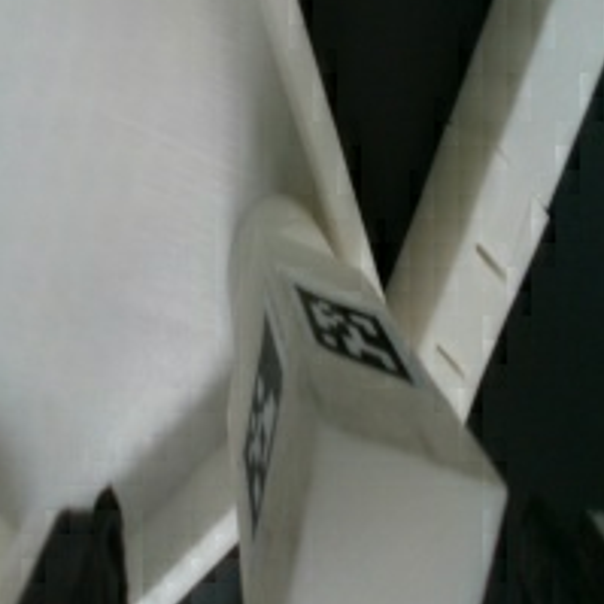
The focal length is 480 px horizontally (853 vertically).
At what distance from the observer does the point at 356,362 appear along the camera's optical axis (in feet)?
0.27

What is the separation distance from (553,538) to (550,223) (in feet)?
0.38

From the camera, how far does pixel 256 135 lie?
0.492ft

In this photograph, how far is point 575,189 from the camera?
0.580ft

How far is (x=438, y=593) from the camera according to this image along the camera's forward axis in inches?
2.78

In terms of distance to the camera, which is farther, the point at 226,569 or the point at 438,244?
the point at 226,569

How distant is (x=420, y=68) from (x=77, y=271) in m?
0.12

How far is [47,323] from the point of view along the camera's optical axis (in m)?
0.15

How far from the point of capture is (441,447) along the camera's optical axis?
7.2cm

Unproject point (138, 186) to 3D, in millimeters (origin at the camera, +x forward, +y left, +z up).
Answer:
(146, 50, 20)

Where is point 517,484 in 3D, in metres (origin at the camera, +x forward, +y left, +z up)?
(0.196, -0.087, -0.041)

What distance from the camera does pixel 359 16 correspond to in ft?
0.49

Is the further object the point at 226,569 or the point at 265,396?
the point at 226,569

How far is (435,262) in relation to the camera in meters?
0.15

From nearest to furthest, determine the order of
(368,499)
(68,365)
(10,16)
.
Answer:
(368,499), (10,16), (68,365)

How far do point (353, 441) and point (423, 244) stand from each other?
99 mm

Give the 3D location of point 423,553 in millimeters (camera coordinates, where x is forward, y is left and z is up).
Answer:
(69, -17, -20)

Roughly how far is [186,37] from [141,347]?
5.7 cm

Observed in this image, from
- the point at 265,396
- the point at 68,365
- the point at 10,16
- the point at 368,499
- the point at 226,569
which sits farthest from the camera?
the point at 226,569

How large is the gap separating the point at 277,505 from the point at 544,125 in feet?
0.34

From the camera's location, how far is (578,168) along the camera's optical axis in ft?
0.57

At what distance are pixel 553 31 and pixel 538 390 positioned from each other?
0.09 m
